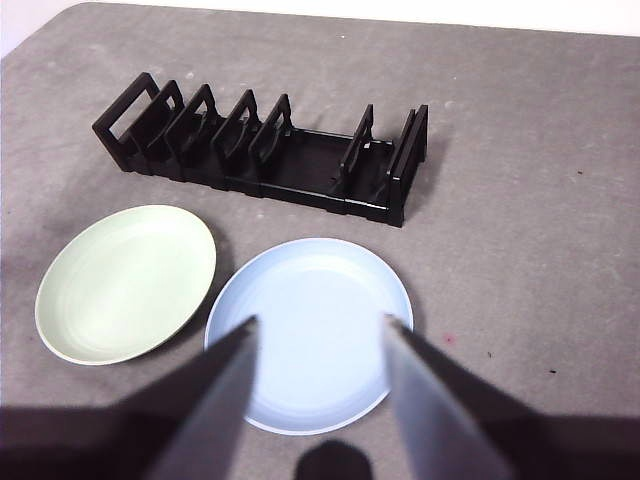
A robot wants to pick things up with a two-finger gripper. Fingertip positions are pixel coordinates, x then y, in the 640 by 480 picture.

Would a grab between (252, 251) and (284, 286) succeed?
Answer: Yes

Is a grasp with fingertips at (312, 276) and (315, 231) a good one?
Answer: Yes

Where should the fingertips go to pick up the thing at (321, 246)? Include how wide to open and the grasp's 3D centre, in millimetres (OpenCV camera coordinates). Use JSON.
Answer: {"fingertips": [[295, 280], [301, 232]], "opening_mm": 63, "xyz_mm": [-32, 19, 498]}

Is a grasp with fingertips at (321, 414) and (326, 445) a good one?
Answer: Yes

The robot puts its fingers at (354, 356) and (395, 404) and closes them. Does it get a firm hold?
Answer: No

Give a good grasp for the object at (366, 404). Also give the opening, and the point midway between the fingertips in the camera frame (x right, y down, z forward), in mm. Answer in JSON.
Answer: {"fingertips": [[320, 411], [325, 449]], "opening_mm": 31, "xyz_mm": [-4, 166, 391]}

